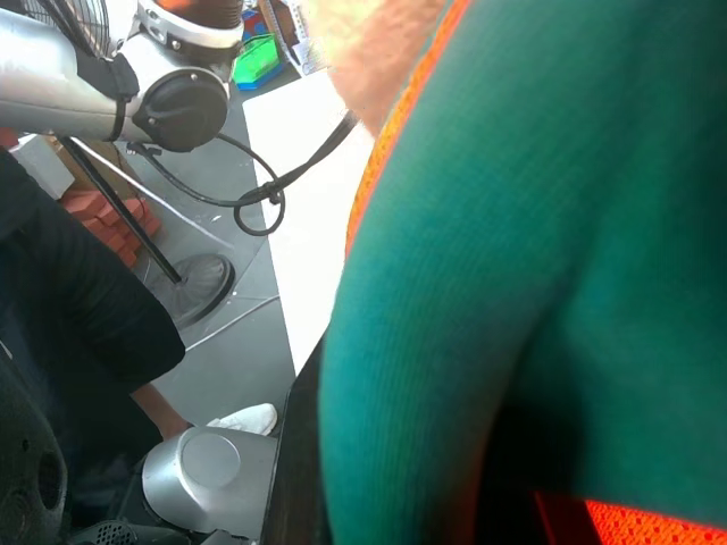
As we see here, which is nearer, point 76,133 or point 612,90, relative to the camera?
point 612,90

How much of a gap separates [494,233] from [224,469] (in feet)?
1.22

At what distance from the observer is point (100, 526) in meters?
0.29

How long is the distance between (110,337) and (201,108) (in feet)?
1.85

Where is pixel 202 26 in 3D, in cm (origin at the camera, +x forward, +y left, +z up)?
(29.0, 10.1, 16.1)

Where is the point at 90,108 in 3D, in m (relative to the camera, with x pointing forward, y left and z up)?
(0.292, 0.177, 0.108)

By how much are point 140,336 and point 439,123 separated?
2.744 feet

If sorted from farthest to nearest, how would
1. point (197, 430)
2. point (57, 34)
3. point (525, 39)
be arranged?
point (197, 430) > point (57, 34) > point (525, 39)

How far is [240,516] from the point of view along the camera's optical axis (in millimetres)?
345

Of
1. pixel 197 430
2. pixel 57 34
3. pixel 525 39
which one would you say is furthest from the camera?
pixel 197 430

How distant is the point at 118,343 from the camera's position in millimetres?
755

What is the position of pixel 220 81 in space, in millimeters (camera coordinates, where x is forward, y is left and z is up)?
(321, 99, 138)

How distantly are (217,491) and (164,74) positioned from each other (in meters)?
0.31

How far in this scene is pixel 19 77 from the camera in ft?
0.88

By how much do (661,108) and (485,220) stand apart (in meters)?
0.02

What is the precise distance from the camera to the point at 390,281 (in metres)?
0.05

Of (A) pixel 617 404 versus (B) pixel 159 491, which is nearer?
(A) pixel 617 404

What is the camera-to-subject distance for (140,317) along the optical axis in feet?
2.55

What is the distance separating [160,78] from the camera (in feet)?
0.98

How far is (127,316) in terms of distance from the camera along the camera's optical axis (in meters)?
0.76

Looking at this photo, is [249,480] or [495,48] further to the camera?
[249,480]

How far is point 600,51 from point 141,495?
0.42 meters

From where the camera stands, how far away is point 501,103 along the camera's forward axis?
0.05 m
